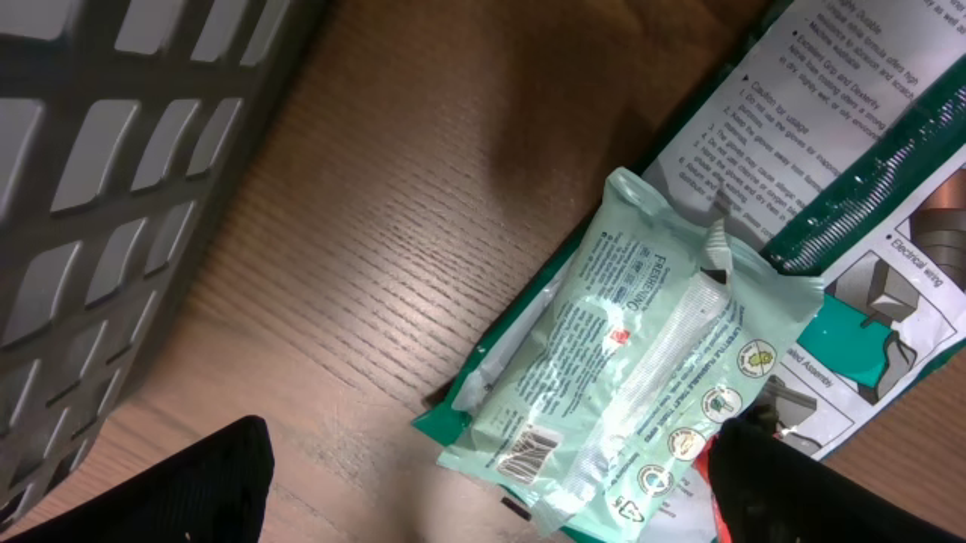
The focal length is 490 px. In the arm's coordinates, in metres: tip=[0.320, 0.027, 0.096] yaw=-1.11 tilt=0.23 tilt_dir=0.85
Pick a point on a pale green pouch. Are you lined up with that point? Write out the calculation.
Pale green pouch: at (634, 376)
Spot straight below the gripper: (508, 290)
Error right in the picture ~ 0.045 m
Error up in the picture ~ -0.019 m
Picture right, in the arm's axes = (cos(yaw), sin(yaw)) = (cos(-1.11), sin(-1.11)) = (0.445, -0.896)
Picture up, in the arm's axes = (-sin(yaw), cos(yaw)) = (0.896, 0.445)
Move = error right * picture right + error up * picture up = 0.045 * (0.445, -0.896) + (-0.019) * (0.896, 0.445) = (0.003, -0.049) m
Goal = tip + move = (0.320, 0.027) + (0.003, -0.049) = (0.323, -0.022) m
Length of the move = sqrt(0.003**2 + (-0.049)**2) = 0.049 m
Lined up (within 0.02 m)? 0.049 >= 0.02, so no
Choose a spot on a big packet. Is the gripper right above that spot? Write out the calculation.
Big packet: at (846, 136)
Spot straight below the gripper: (508, 290)
Error right in the picture ~ 0.110 m
Error up in the picture ~ 0.062 m
Picture right, in the arm's axes = (cos(yaw), sin(yaw)) = (cos(-1.11), sin(-1.11)) = (0.445, -0.896)
Picture up, in the arm's axes = (-sin(yaw), cos(yaw)) = (0.896, 0.445)
Move = error right * picture right + error up * picture up = 0.110 * (0.445, -0.896) + 0.062 * (0.896, 0.445) = (0.105, -0.071) m
Goal = tip + move = (0.320, 0.027) + (0.105, -0.071) = (0.425, -0.044) m
Length of the move = sqrt(0.105**2 + (-0.071)**2) = 0.127 m
Lined up (within 0.02 m)? 0.127 >= 0.02, so no
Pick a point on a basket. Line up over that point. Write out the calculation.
Basket: at (123, 151)
Spot straight below the gripper: (508, 290)
Error right in the picture ~ -0.083 m
Error up in the picture ~ 0.055 m
Picture right, in the arm's axes = (cos(yaw), sin(yaw)) = (cos(-1.11), sin(-1.11)) = (0.445, -0.896)
Picture up, in the arm's axes = (-sin(yaw), cos(yaw)) = (0.896, 0.445)
Move = error right * picture right + error up * picture up = -0.083 * (0.445, -0.896) + 0.055 * (0.896, 0.445) = (0.012, 0.099) m
Goal = tip + move = (0.320, 0.027) + (0.012, 0.099) = (0.332, 0.126) m
Length of the move = sqrt(0.012**2 + 0.099**2) = 0.100 m
Lined up already (within 0.02 m)? 0.100 >= 0.02, so no
